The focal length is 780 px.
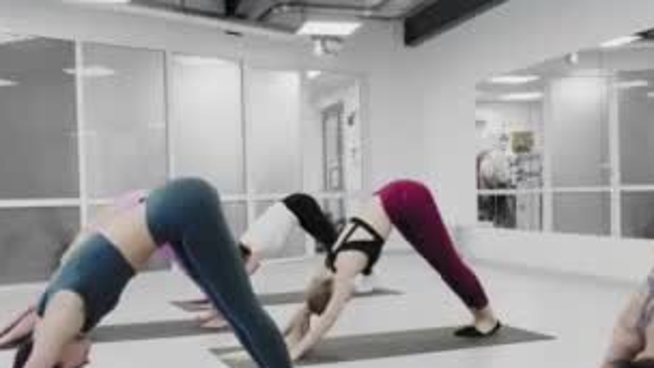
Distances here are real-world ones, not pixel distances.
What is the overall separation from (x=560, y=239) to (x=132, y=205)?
22.4ft

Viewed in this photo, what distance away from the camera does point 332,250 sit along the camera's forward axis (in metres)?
4.89

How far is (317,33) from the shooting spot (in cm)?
959

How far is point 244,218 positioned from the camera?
1069 centimetres

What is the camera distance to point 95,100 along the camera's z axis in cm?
959

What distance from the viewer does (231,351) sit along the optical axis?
5.03m

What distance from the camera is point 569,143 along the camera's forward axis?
30.9ft

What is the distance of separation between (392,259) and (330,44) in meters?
3.18

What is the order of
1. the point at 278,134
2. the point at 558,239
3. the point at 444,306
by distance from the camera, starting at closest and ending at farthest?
the point at 444,306
the point at 558,239
the point at 278,134

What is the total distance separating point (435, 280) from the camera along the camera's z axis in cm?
856

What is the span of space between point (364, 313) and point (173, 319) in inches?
62.5

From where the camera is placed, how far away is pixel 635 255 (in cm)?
771

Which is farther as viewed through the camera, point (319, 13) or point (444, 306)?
point (319, 13)

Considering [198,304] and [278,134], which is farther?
[278,134]

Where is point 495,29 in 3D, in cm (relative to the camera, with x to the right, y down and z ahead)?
(217, -198, 1001)

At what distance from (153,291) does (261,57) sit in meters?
4.08

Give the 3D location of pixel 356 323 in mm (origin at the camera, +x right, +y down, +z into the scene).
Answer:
(225, 1080, 5949)

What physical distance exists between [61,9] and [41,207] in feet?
7.57

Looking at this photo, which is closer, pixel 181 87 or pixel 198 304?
pixel 198 304

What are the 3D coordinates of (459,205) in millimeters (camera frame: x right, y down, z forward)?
(1907, 315, 11158)

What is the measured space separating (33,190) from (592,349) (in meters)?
6.64

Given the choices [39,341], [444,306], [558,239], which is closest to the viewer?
[39,341]

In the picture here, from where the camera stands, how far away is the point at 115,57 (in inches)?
385
